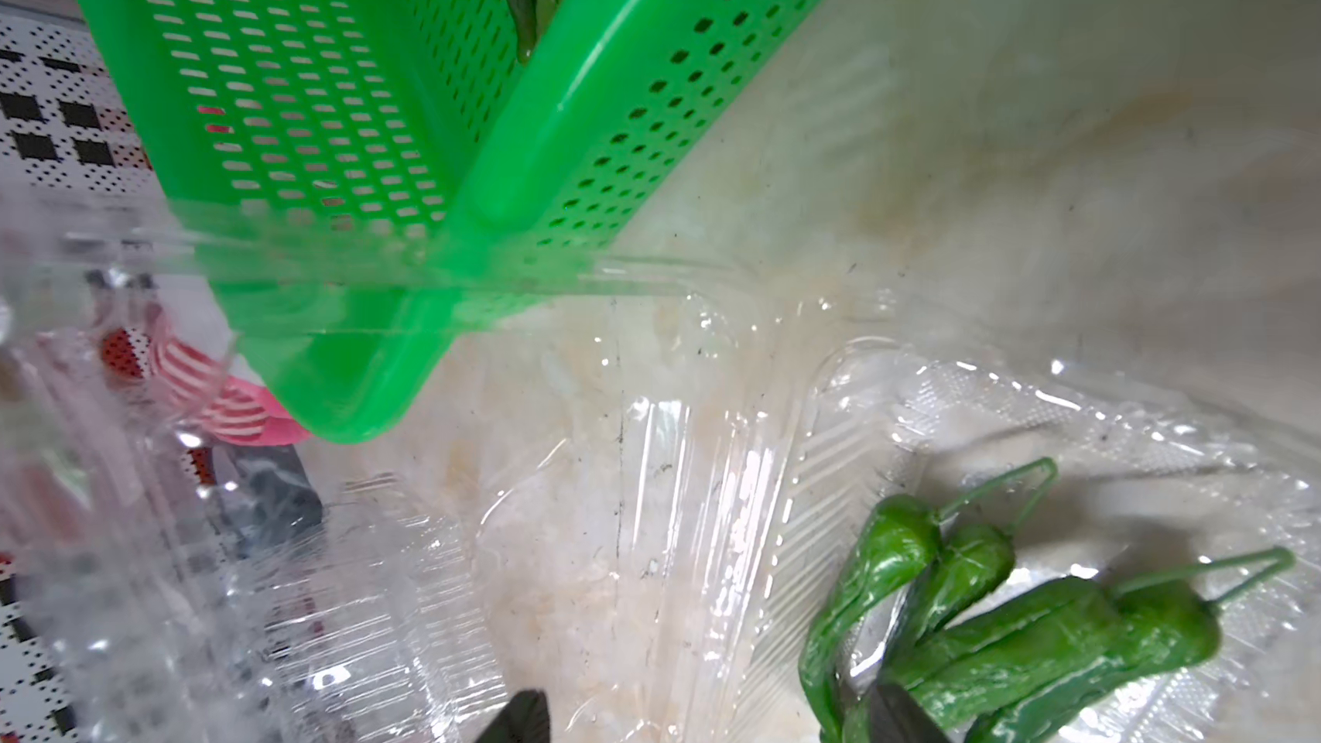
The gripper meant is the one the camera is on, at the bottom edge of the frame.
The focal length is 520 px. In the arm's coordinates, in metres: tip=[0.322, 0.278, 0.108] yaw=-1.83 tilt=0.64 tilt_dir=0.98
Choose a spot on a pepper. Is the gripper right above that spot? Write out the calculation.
Pepper: at (1169, 638)
Where the gripper would land: (854, 555)
Error right in the picture: about 0.073 m
Error up in the picture: about 0.002 m
Picture right, in the arm's axes = (cos(yaw), sin(yaw)) = (cos(-1.83), sin(-1.83)) = (-0.256, -0.967)
Picture up, in the arm's axes = (-sin(yaw), cos(yaw)) = (0.967, -0.256)
Move = error right * picture right + error up * picture up = 0.073 * (-0.256, -0.967) + 0.002 * (0.967, -0.256) = (-0.017, -0.071) m
Goal = tip + move = (0.322, 0.278) + (-0.017, -0.071) = (0.305, 0.207) m
Length of the move = sqrt((-0.017)^2 + (-0.071)^2) = 0.073 m
Lined up (within 0.02 m)? 0.073 >= 0.02, so no
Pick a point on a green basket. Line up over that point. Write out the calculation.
Green basket: at (343, 100)
Where the gripper would land: (854, 555)
Error right in the picture: about -0.233 m
Error up in the picture: about 0.146 m
Picture right, in the arm's axes = (cos(yaw), sin(yaw)) = (cos(-1.83), sin(-1.83)) = (-0.256, -0.967)
Picture up, in the arm's axes = (-sin(yaw), cos(yaw)) = (0.967, -0.256)
Move = error right * picture right + error up * picture up = -0.233 * (-0.256, -0.967) + 0.146 * (0.967, -0.256) = (0.201, 0.188) m
Goal = tip + move = (0.322, 0.278) + (0.201, 0.188) = (0.523, 0.466) m
Length of the move = sqrt(0.201^2 + 0.188^2) = 0.275 m
Already lined up (within 0.02 m)? 0.275 >= 0.02, so no
